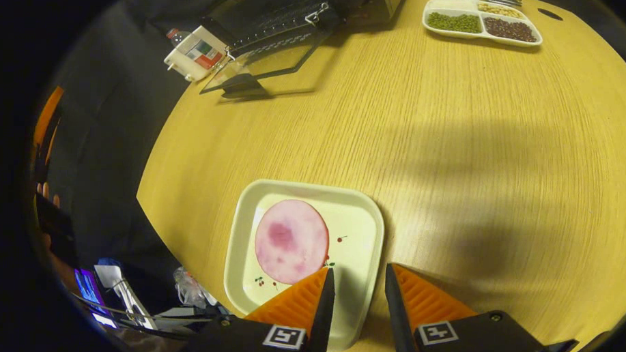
distance from the spot at pixel column 317, row 27 to the plate near column 362, row 250 is roughly 30.1 cm
The camera's distance to the plate near column 362, row 250 comes out to 15.0 cm.
Measured in 3D, the distance from the spot at pixel column 308, row 69 to the spot at pixel column 480, row 267 is 31.3 cm.
